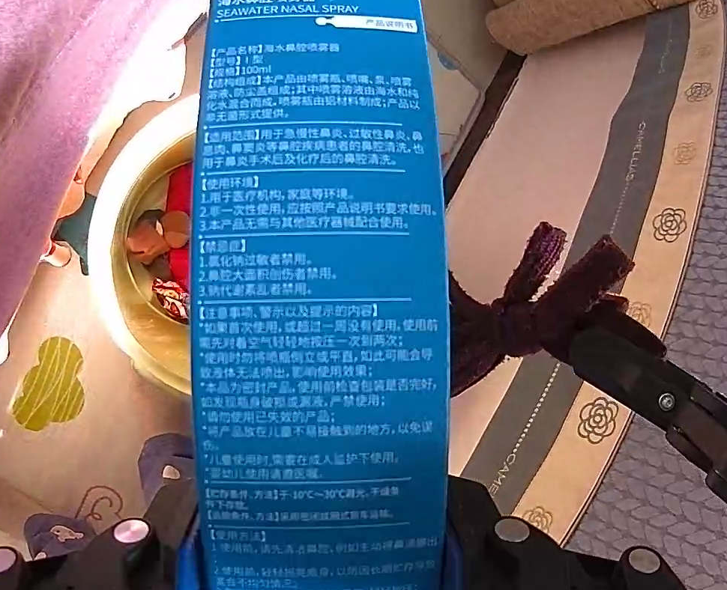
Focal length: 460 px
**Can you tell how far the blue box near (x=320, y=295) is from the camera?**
About 7.6 cm

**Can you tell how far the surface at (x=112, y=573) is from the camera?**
About 5.8 cm

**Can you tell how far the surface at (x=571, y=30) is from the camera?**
About 62.6 cm

